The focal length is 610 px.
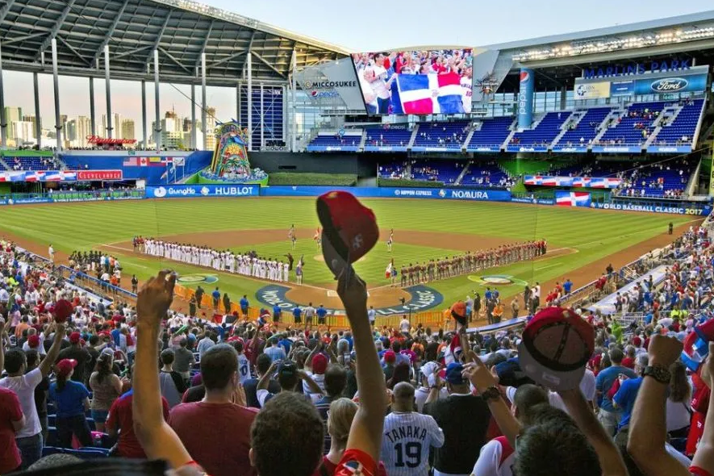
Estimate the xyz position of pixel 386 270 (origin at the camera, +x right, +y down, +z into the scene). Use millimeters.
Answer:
(1354, 1500, 28202)

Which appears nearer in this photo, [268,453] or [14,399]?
[268,453]

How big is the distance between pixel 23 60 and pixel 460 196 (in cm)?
5674

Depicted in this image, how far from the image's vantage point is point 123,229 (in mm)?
41630

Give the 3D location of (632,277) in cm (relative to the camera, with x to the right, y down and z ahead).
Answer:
(1231, 176, 2803)

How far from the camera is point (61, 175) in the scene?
67876 mm

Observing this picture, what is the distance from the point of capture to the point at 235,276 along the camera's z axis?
2869 cm

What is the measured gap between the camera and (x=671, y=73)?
63.5 meters

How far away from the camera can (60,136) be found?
74.0 meters

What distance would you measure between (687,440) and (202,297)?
19.6 m

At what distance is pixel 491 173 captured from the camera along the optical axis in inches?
2989

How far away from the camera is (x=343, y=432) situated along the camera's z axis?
3.95m

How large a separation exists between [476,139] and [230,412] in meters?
76.6

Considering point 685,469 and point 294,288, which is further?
point 294,288

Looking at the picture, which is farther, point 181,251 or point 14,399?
point 181,251

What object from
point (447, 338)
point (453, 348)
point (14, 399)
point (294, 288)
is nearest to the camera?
point (14, 399)

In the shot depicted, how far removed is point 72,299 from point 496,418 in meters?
18.7

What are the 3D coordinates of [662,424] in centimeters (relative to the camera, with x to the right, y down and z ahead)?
(135, 83, 277)

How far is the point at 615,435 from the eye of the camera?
5.65m

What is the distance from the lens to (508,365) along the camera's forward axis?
6.06 meters

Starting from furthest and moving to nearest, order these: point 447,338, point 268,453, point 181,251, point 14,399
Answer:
point 181,251, point 447,338, point 14,399, point 268,453

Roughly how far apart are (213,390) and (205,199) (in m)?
62.4

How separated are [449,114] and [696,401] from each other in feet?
256
